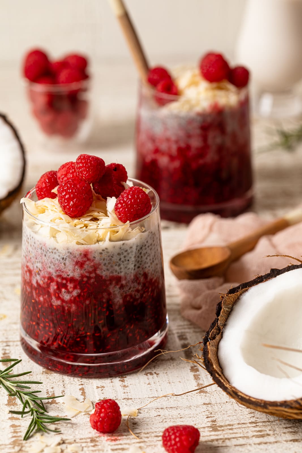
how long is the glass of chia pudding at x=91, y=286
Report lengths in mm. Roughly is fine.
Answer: 120 mm
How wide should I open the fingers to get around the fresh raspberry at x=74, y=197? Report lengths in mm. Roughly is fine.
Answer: 20 mm
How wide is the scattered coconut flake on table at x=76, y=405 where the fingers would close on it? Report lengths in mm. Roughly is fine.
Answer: 11 mm
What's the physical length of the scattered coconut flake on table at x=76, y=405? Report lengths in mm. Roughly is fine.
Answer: 16 mm
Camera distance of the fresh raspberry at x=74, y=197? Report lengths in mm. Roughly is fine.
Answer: 476 mm
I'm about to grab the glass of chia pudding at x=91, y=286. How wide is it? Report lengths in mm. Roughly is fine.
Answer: 78 mm
